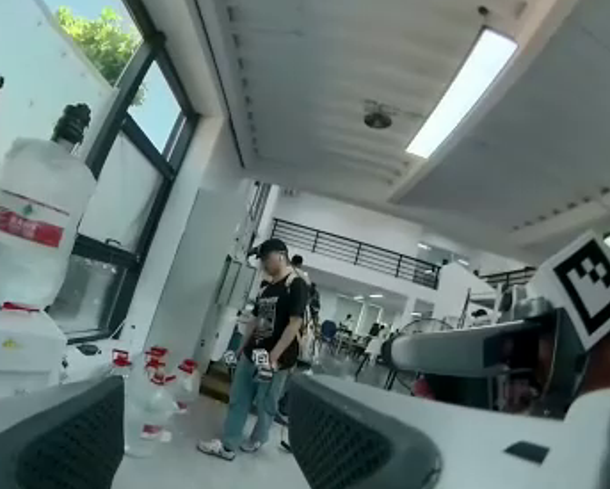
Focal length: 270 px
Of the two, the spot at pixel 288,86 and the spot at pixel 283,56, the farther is the spot at pixel 288,86.
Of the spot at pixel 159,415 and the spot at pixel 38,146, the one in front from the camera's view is the spot at pixel 38,146.
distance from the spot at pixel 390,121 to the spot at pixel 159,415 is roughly 7.8 feet
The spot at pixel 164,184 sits 6.7 feet from the camera.
